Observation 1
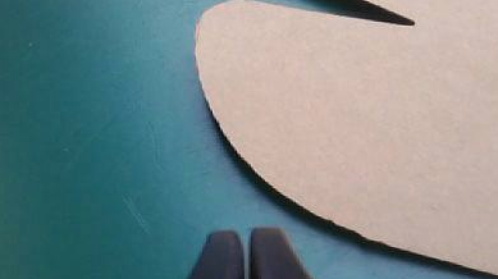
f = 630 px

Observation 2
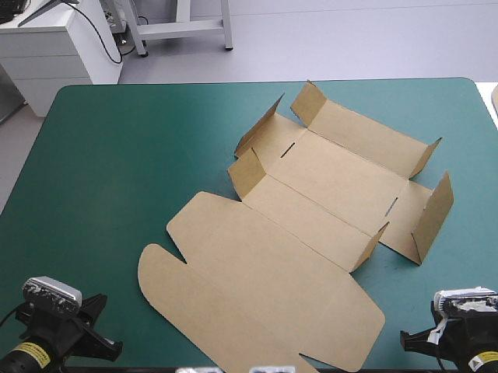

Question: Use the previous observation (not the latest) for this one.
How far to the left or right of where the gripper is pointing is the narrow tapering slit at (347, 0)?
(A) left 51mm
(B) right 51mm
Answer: B

